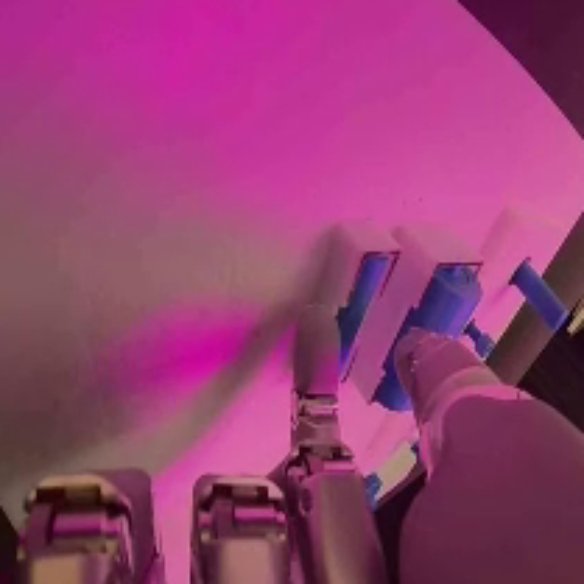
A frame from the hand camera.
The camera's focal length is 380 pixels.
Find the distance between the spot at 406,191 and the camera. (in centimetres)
13.1 cm

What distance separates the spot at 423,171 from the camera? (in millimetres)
130 mm

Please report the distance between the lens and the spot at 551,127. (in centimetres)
16.0 cm

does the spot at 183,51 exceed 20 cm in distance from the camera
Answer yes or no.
no

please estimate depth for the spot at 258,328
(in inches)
5.0 in

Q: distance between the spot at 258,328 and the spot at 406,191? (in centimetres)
6.4 cm

